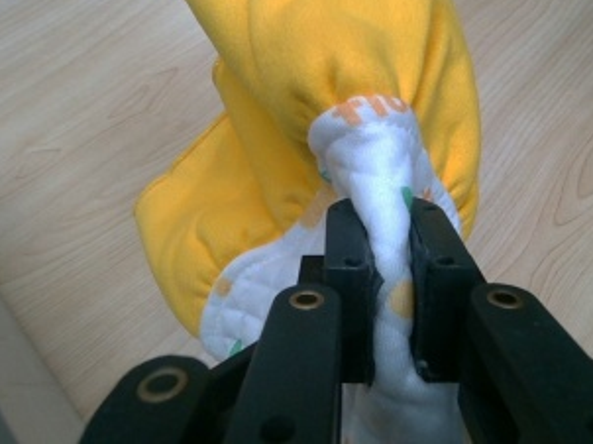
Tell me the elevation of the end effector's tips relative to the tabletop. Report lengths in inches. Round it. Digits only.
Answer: 6
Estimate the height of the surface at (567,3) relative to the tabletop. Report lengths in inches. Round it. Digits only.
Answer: 0
